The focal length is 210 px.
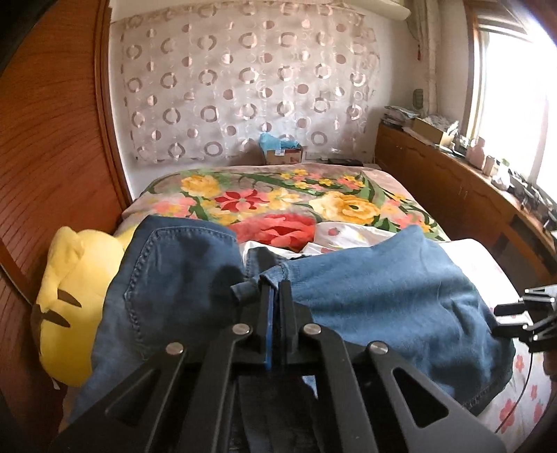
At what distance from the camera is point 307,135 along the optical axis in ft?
5.71

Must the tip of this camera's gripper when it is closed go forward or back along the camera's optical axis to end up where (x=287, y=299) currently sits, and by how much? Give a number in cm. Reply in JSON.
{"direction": "back", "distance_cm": 3.0}

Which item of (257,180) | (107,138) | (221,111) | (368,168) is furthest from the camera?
(221,111)

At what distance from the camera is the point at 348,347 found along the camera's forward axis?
7.0 cm

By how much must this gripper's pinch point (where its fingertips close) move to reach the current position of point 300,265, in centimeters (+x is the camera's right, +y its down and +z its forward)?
(1.9, -0.7, 4.1)

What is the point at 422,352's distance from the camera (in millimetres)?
128

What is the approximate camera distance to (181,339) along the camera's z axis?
0.480 feet

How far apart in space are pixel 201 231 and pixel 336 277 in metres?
0.15

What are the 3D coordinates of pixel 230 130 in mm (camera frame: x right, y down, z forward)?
(-387, -836, 1612)

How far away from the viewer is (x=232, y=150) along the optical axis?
1719 millimetres

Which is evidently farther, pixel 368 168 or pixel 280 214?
pixel 368 168

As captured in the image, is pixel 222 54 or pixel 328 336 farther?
pixel 222 54

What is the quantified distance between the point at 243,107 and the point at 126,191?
1.14 metres

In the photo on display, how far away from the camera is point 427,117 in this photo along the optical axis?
1.32 metres

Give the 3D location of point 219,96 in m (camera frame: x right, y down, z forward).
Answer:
(-0.458, -1.070, 1.402)

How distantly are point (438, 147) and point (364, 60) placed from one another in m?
0.99

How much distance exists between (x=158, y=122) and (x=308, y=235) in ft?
5.18

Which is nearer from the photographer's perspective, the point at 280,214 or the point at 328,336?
the point at 328,336

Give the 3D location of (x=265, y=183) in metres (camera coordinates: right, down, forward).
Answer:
(-0.059, -0.239, 1.054)

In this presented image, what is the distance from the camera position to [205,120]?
59.12 inches

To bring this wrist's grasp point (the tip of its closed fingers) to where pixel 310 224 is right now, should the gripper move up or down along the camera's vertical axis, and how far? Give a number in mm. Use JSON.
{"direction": "up", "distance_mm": 61}

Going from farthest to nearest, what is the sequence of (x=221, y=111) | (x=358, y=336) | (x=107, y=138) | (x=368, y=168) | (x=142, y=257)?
(x=221, y=111) → (x=368, y=168) → (x=107, y=138) → (x=142, y=257) → (x=358, y=336)

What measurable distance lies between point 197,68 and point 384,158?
1842mm

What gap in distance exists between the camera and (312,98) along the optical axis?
153.7 centimetres

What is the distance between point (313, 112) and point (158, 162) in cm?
142.5

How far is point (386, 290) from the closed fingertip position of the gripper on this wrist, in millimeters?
102

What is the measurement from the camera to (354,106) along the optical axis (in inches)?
62.16
